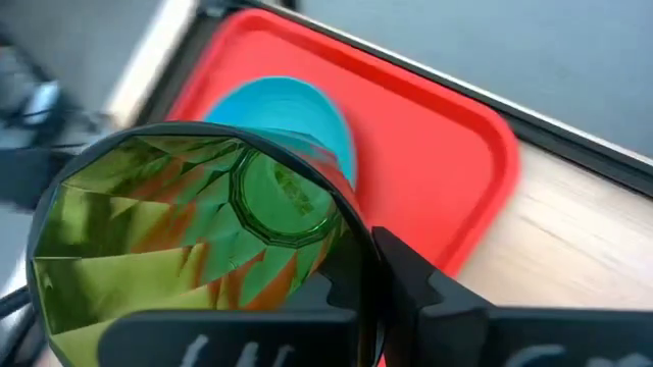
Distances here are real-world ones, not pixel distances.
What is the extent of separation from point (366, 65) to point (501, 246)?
244mm

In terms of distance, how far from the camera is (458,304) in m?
0.059

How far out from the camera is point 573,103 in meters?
0.309

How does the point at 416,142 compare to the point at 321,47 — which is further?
the point at 321,47

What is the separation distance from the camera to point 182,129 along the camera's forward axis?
93mm

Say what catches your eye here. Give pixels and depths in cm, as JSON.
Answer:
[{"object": "cup", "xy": [194, 240], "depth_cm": 13.2}]

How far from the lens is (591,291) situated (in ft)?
0.917

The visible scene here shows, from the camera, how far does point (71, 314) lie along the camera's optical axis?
0.093 meters

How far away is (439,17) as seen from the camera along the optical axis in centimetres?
39.1

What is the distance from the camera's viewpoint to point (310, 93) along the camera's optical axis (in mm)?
397

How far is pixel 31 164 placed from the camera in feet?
1.390

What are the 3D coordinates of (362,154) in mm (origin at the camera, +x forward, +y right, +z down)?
(393, 42, -37)

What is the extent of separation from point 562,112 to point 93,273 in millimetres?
376

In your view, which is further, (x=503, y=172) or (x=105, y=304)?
(x=503, y=172)

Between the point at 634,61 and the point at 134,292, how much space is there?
1.368ft

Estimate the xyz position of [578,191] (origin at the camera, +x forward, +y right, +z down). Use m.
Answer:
(0.296, 0.227, 0.005)

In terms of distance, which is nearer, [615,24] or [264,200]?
[264,200]

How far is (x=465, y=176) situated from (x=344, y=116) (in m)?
0.160
